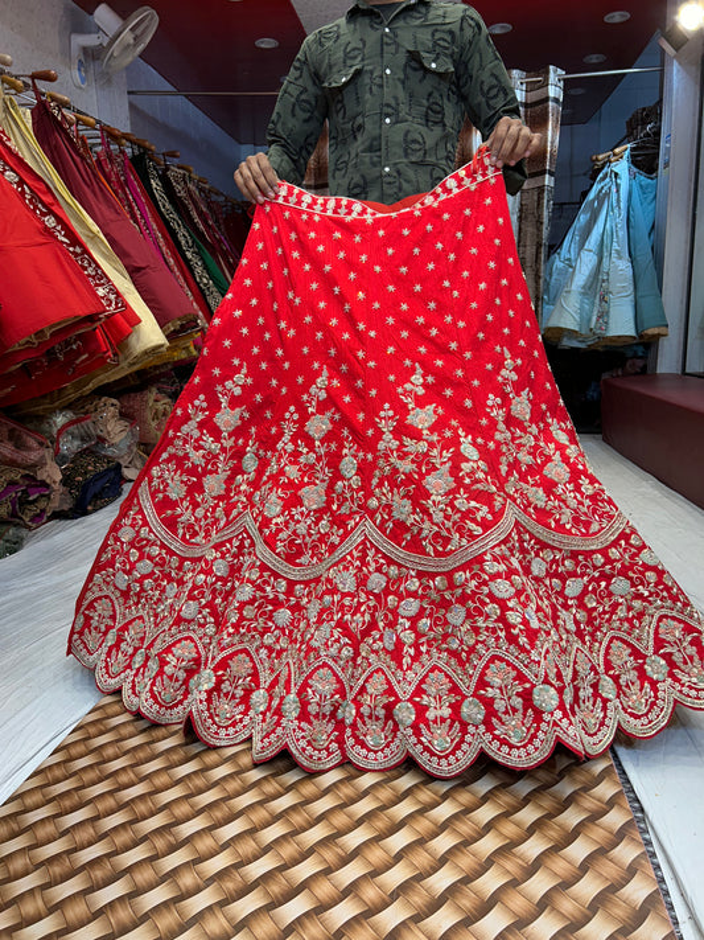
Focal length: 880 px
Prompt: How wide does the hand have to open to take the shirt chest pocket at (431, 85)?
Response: approximately 0.10 meters

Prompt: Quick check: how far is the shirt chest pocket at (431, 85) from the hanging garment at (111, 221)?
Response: approximately 1.29 meters

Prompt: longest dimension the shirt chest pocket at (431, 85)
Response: approximately 0.17 meters

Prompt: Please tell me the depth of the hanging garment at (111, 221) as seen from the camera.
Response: approximately 2.75 meters

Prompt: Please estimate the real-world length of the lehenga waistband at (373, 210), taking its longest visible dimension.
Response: approximately 0.45 meters

